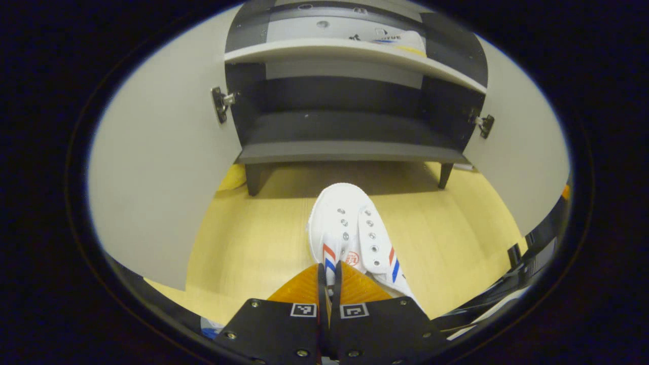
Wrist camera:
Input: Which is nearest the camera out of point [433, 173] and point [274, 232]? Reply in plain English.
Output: The nearer one is point [274, 232].
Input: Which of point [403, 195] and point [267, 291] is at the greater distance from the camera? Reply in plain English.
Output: I think point [403, 195].
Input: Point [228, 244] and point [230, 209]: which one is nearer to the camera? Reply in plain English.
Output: Point [228, 244].
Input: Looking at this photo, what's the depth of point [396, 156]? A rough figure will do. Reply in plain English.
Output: Its depth is about 21 cm.
